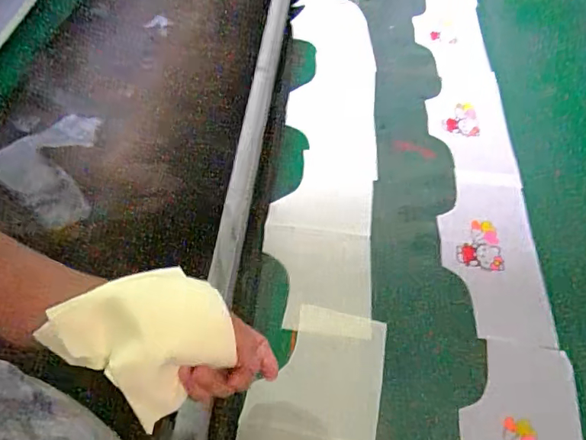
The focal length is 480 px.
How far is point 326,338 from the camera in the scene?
0.598m

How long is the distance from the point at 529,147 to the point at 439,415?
108.1cm

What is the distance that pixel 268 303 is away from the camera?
629mm

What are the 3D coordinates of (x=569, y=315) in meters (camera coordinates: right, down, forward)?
(0.720, 0.250, 1.282)

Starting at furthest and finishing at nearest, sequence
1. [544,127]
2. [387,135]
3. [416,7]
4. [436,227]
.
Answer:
[544,127] → [416,7] → [387,135] → [436,227]

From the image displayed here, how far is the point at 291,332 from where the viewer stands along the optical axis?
595mm

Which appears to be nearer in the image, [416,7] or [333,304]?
[333,304]

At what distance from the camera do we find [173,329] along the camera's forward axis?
0.424 m

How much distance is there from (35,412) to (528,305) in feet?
1.912

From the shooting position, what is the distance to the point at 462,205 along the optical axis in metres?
0.747

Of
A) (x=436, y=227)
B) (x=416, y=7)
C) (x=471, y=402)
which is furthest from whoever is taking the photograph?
(x=416, y=7)

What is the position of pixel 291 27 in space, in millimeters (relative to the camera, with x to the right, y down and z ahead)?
(-3, -405, 1009)

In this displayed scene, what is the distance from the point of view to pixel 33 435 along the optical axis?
1.046 ft

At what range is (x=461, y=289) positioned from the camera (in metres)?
0.664

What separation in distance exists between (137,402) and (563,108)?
1.377 metres

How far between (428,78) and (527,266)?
0.430 m

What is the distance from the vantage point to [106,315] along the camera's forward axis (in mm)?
410

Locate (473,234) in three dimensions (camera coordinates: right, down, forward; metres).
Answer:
(0.265, 0.021, 0.716)

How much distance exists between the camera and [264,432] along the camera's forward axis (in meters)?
0.528

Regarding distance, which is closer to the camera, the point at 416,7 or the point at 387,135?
the point at 387,135

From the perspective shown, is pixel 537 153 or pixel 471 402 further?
pixel 537 153

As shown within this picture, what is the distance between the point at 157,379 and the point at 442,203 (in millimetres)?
498

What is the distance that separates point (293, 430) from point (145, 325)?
222mm
